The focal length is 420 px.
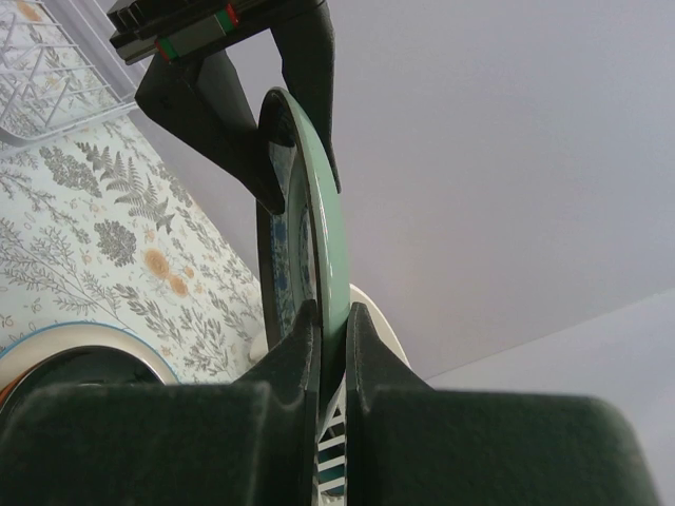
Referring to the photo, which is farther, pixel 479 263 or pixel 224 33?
pixel 479 263

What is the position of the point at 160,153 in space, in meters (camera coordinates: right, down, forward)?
(-0.282, -0.166, 0.657)

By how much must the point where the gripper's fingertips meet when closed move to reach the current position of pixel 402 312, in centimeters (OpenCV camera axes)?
(12.7, 8.8, 66.2)

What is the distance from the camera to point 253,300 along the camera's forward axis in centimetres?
70.2

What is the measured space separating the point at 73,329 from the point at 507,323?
0.731 m

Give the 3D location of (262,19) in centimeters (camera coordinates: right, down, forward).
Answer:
(-2.6, -8.2, 14.1)

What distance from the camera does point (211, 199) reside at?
0.697 metres

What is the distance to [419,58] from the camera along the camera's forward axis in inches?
23.58

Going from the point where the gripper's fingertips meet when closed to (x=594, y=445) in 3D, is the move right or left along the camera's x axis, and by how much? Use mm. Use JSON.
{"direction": "right", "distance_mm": 21}

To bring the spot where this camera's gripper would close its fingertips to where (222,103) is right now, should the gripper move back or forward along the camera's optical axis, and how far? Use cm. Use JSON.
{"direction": "forward", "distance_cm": 1.9}

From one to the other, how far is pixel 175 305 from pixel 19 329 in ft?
0.631

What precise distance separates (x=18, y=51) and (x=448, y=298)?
0.734 meters

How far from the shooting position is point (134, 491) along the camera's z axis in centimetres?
3.0

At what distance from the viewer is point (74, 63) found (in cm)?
54.9

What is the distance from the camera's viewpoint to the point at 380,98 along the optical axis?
2.053 feet

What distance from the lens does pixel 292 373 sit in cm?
8.2

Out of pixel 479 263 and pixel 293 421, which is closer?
pixel 293 421

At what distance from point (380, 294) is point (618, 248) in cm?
43.2

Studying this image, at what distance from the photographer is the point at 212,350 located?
1.787 feet

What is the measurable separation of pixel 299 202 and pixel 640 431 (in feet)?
2.261

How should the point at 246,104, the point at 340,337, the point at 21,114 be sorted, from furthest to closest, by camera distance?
the point at 21,114 > the point at 246,104 > the point at 340,337

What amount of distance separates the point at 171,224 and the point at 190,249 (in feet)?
0.145

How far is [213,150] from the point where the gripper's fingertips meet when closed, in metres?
0.084

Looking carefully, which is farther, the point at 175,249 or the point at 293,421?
the point at 175,249

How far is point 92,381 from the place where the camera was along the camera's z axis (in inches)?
12.41

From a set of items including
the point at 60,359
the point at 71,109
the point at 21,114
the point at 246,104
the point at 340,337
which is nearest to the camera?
the point at 340,337

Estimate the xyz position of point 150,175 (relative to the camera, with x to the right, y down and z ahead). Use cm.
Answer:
(-27.0, -11.8, 59.4)
